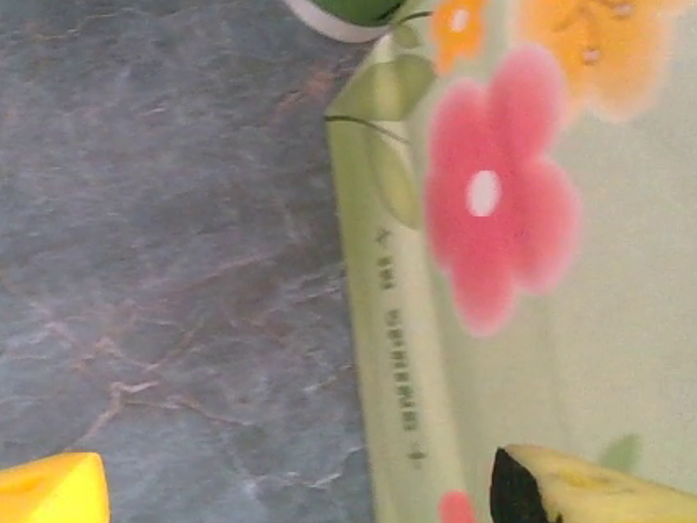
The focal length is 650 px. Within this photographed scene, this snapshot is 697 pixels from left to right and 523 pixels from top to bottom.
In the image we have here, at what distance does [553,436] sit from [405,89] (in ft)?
0.380

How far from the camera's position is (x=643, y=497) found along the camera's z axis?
77mm

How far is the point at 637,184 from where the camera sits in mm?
126

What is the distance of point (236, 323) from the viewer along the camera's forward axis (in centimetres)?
22.6

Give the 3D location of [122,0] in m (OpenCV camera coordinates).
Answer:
(-0.090, -0.104, 0.247)

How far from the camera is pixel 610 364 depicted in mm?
132

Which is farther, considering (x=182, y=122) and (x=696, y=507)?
(x=182, y=122)

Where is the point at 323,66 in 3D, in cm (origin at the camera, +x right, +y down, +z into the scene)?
(-1.1, -8.5, 28.0)

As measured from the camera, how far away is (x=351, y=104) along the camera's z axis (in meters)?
0.248

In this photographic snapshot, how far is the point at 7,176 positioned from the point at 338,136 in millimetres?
125

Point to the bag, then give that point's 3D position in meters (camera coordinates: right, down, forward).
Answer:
[625, 261], at (0.053, 0.000, 0.129)

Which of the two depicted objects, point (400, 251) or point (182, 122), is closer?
point (400, 251)

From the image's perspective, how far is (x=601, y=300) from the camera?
13.4 cm

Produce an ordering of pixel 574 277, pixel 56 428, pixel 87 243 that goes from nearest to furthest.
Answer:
pixel 574 277 → pixel 56 428 → pixel 87 243

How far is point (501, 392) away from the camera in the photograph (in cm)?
16.4

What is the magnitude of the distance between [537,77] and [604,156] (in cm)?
2.9

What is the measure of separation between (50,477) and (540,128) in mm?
122

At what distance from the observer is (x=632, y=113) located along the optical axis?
0.127m
